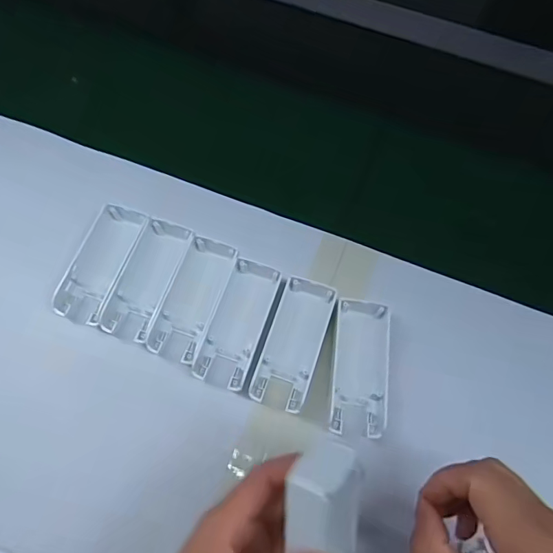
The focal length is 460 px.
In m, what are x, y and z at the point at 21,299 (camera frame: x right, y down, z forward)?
(-0.248, 0.022, 0.451)

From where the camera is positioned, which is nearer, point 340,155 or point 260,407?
point 260,407

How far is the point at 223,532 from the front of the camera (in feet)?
0.847

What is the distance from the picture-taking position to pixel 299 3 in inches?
21.26

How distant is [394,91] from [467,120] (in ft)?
0.289

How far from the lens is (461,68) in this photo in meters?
0.503

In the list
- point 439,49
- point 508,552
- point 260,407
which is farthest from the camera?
point 439,49

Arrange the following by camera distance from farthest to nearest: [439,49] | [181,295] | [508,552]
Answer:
[439,49] > [181,295] > [508,552]

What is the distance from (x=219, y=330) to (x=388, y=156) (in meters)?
0.295

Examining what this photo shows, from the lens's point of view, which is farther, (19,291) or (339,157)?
(339,157)

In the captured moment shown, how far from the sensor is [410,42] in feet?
1.711

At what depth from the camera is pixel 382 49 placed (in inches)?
20.90

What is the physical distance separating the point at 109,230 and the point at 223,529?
283 millimetres

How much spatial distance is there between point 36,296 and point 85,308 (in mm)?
75

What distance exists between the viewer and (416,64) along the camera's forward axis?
0.522 metres

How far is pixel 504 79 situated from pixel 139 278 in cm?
42.2

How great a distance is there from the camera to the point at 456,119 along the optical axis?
1.683 feet

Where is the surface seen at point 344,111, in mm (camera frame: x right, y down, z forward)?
(82, -197, 553)

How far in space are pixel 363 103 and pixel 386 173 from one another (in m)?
0.087

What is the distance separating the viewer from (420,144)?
53.3cm

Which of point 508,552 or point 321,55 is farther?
point 321,55

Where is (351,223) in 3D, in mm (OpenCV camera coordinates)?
(91, -64, 565)

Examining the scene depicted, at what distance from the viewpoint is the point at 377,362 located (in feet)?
1.307
